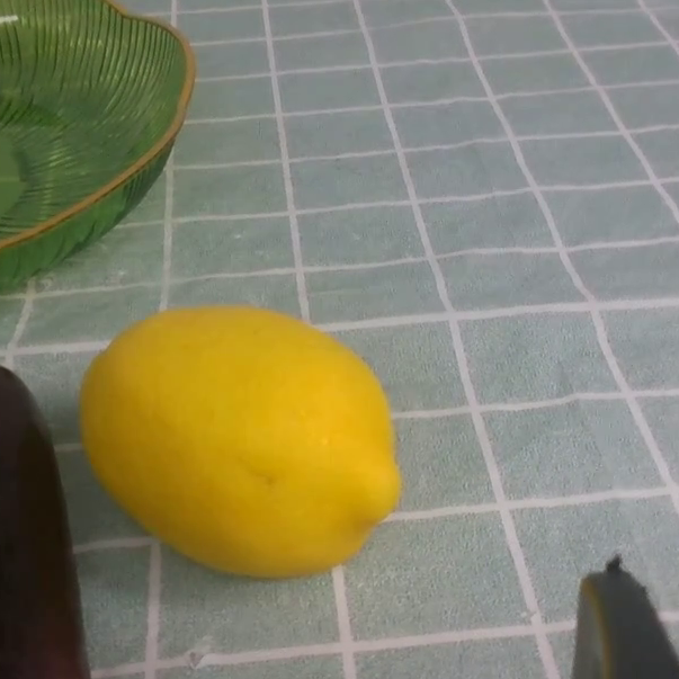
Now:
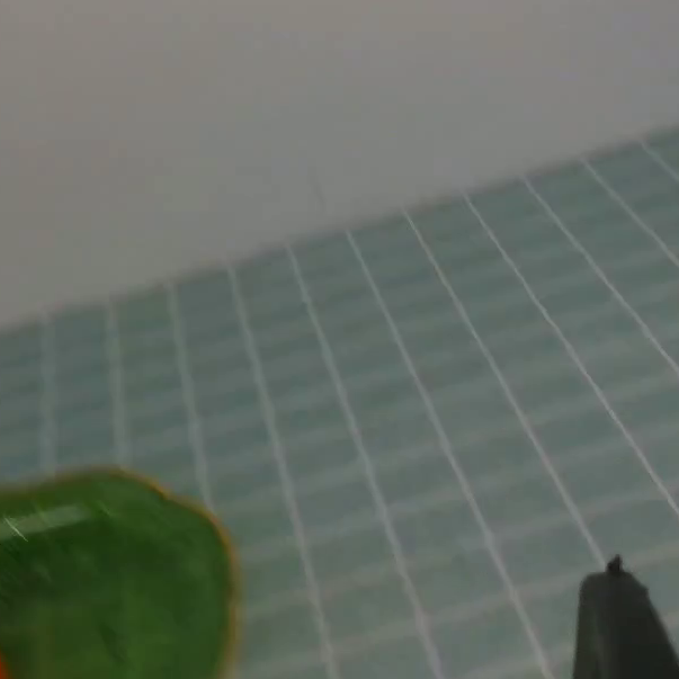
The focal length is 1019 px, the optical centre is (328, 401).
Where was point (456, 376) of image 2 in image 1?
[506, 26]
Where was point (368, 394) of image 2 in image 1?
[397, 29]
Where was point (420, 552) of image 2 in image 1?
[429, 148]
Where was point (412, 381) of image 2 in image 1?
[452, 24]
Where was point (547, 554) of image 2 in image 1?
[589, 167]
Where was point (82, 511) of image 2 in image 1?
[24, 45]
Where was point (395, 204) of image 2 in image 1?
out of view
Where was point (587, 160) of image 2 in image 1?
out of view
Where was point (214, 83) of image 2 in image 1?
out of view
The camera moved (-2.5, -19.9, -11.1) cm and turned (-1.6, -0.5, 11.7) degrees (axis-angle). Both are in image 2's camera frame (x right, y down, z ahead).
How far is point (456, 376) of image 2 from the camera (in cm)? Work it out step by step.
In image 1: (506, 26)
Lens distortion: small
Without the rotation = (506, 26) rotated by (1.6, 0.5, -11.7) degrees = (433, -37)
Shift in y = -37 − 376 = -413 px
Pixels from centre = -37 − 401 = -438 px
Depth = (focal length × move down − pixels from centre × move ahead) / shift = (1019 × (-19.9) − (-438) × (-11.1)) / (-413) = (-20278.1 − 4861.8) / (-413) = -25139.9 / (-413) = 60.9 cm
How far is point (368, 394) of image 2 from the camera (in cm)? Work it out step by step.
In image 1: (397, 29)
Lens distortion: small
Without the rotation = (397, 29) rotated by (1.6, 0.5, -11.7) degrees = (326, -11)
Shift in y = -11 − 394 = -405 px
Pixels from centre = -11 − 401 = -412 px
Depth = (focal length × move down − pixels from centre × move ahead) / shift = (1019 × (-19.9) − (-412) × (-11.1)) / (-405) = (-20278.1 − 4573.2) / (-405) = -24851.3 / (-405) = 61.4 cm
